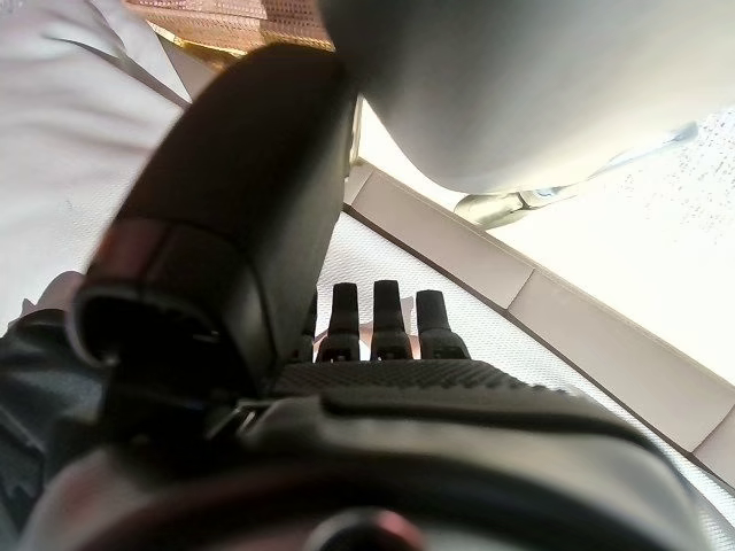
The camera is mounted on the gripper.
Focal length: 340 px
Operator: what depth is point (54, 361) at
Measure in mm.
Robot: 244 mm.
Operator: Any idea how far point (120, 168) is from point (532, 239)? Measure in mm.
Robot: 560 mm.
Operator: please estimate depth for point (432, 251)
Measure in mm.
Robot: 477 mm.
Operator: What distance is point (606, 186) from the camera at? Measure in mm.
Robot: 492 mm.
